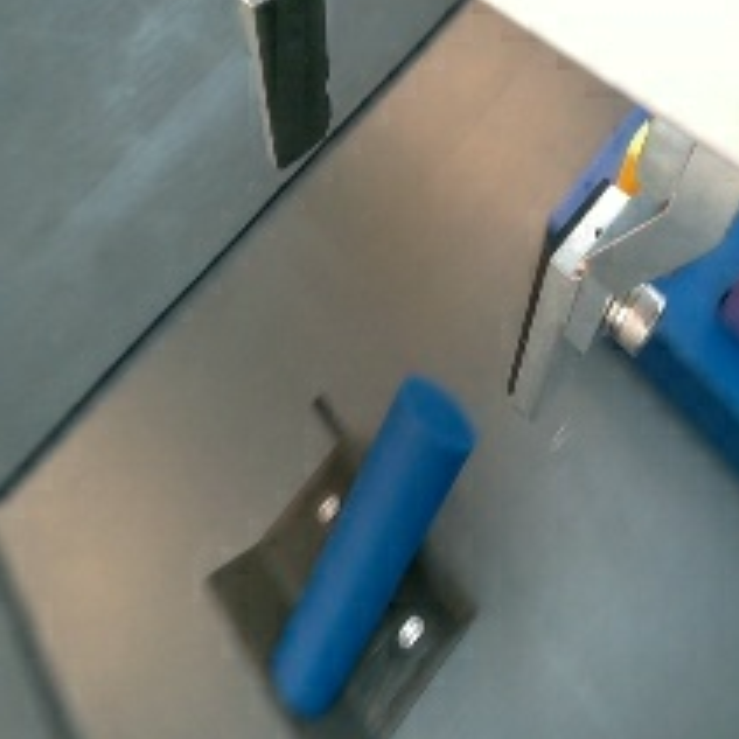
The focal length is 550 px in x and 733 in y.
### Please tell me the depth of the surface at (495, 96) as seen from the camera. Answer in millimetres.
427 mm.

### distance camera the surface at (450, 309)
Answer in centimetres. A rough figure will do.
39 cm.

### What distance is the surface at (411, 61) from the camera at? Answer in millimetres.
448 mm.

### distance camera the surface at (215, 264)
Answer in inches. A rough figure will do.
17 in.

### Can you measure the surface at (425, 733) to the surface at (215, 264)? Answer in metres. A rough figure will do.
0.29 m.

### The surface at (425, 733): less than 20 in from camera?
Yes.

